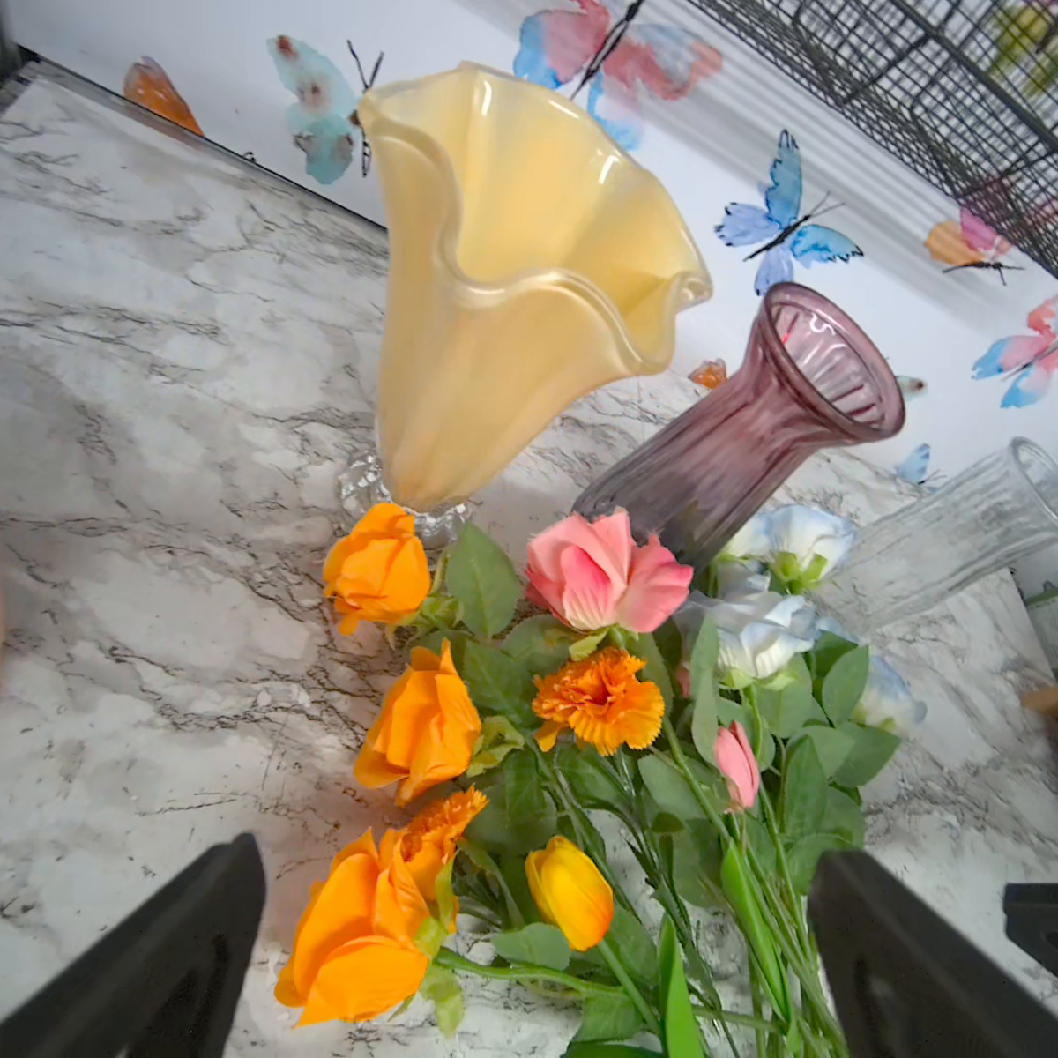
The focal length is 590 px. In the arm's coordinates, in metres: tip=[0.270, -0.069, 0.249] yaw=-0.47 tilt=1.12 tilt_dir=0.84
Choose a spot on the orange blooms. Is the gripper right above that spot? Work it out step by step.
Orange blooms: at (422, 725)
Spot straight below the gripper: (321, 926)
Offset right in the picture ≈ 0.036 m
Offset up in the picture ≈ 0.081 m
Picture right, in the arm's axes = (cos(yaw), sin(yaw)) = (cos(-0.47), sin(-0.47)) = (0.892, -0.453)
Picture up, in the arm's axes = (-sin(yaw), cos(yaw)) = (0.453, 0.892)
Move = offset right × picture right + offset up × picture up = 0.036 × (0.892, -0.453) + 0.081 × (0.453, 0.892) = (0.069, 0.056) m
Target = tip + move = (0.270, -0.069) + (0.069, 0.056) = (0.339, -0.013) m
Length of the move = √(0.069² + 0.056²) = 0.089 m
Lined up (within 0.02 m)? 0.089 ≥ 0.02, so no
